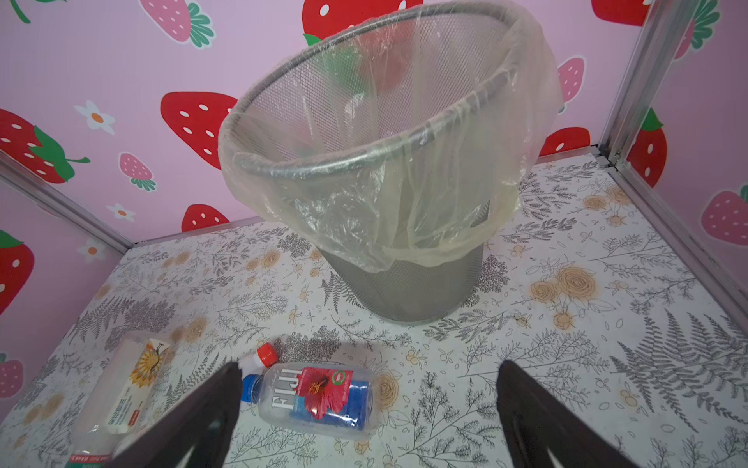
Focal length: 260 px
**Question:** Where's the Fiji bottle at column 318, row 398 relative to you, gripper frame, all three ways? Roughly is fine.
**Answer:** 6 cm left / 19 cm down / 12 cm forward

